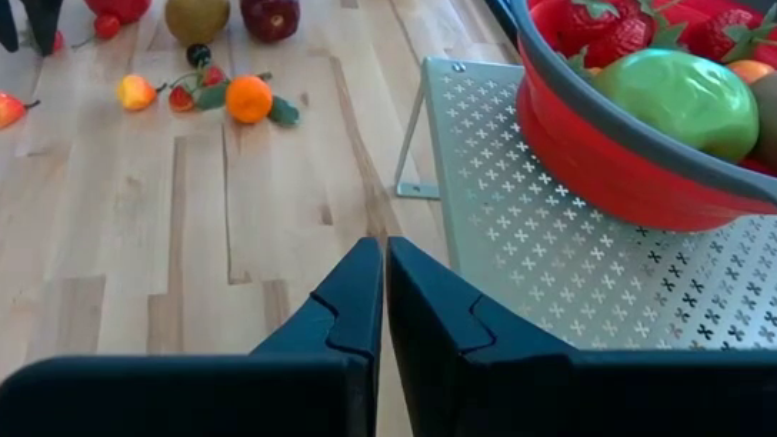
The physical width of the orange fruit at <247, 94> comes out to 4.2 cm.
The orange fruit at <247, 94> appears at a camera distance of 42.5 cm.
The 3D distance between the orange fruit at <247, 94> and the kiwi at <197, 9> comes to 12.8 cm.
